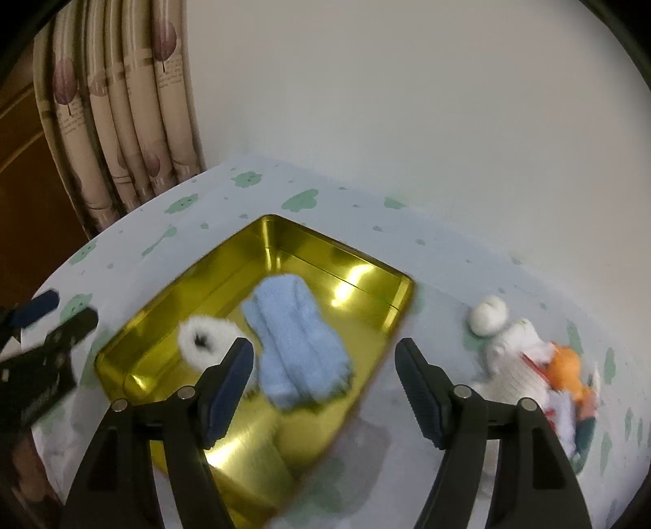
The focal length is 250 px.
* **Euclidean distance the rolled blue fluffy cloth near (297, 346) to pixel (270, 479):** 11 cm.
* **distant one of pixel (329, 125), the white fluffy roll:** Pixel (329, 125).
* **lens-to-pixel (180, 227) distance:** 30 cm.
